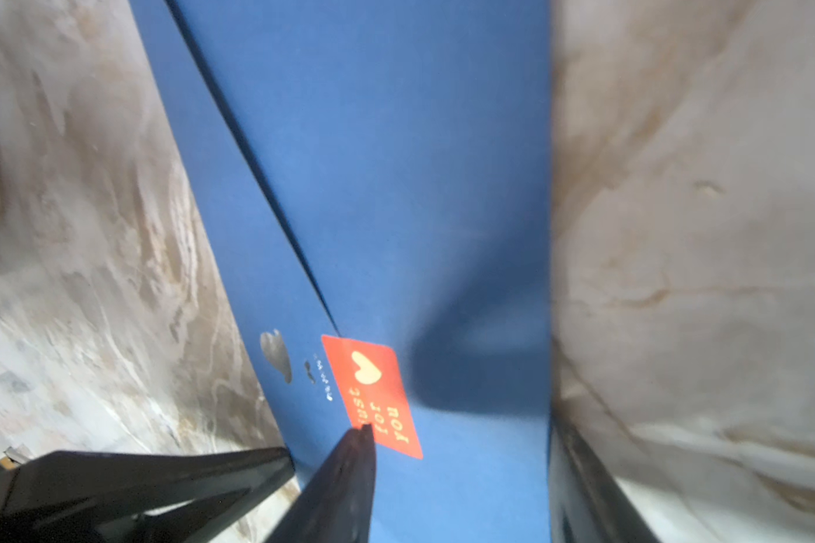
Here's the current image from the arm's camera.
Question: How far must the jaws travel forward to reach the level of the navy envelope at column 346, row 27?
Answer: 2.0 cm

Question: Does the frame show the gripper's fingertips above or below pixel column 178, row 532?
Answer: Above

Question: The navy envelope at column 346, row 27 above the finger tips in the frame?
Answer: Yes

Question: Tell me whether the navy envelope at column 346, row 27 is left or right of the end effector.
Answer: Left

